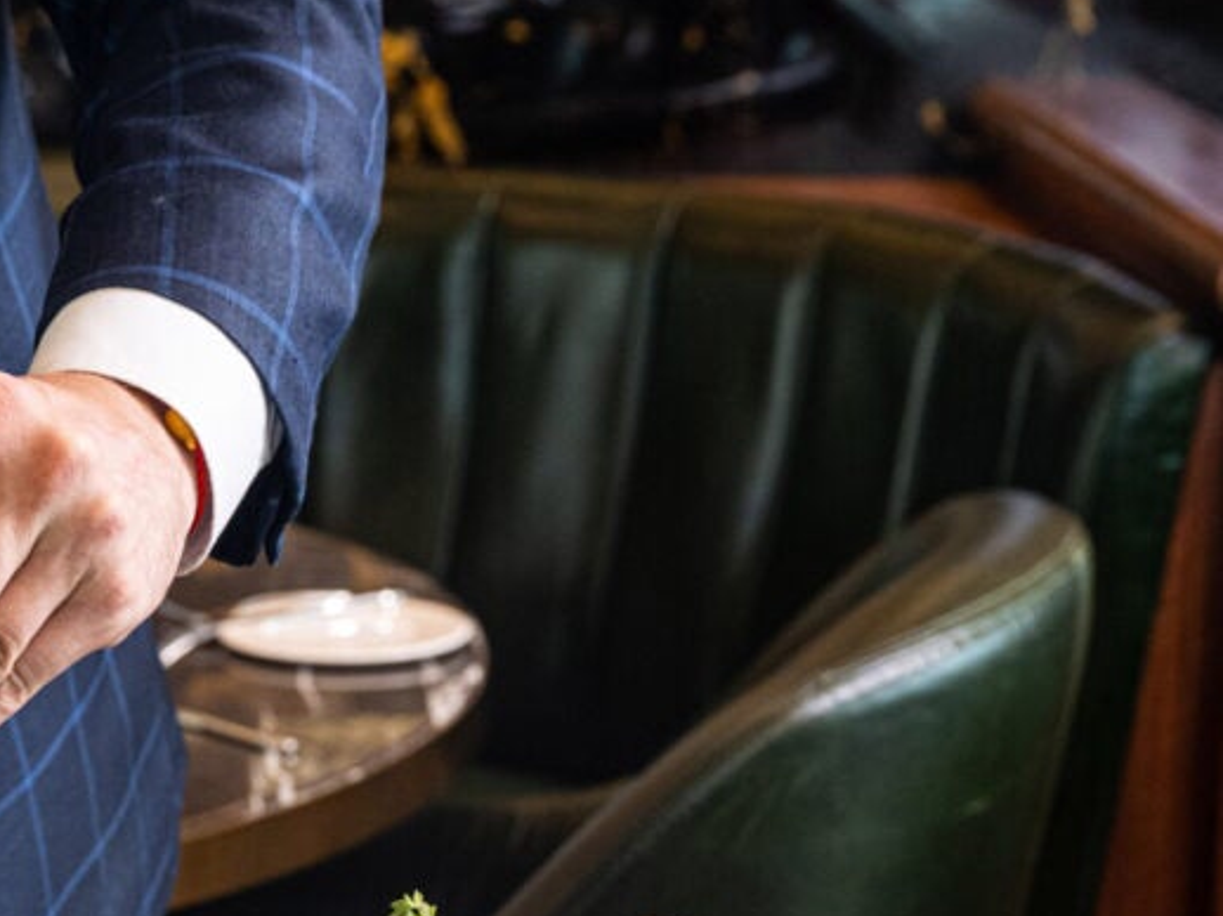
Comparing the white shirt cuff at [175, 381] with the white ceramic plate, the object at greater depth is the white ceramic plate.
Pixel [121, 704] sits 190 centimeters from the camera.
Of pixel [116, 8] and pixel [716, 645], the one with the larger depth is pixel [716, 645].
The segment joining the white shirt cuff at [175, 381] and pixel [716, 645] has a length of 193 centimeters.
